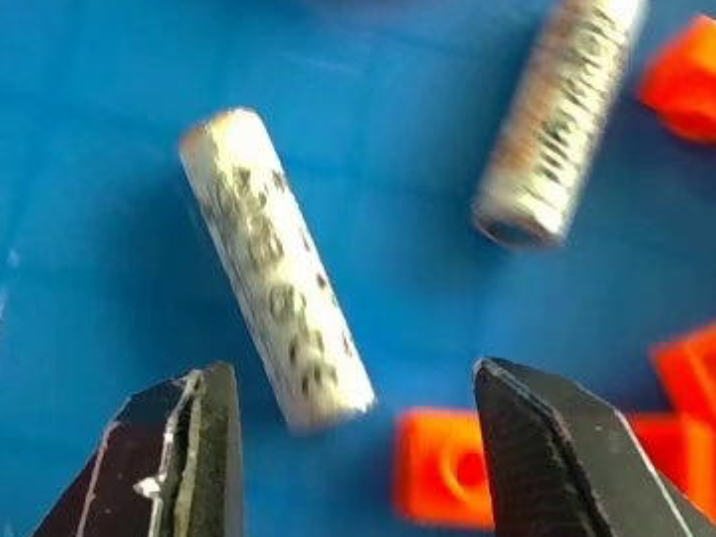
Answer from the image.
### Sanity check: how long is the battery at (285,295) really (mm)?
47

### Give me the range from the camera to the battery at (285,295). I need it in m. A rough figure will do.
0.11

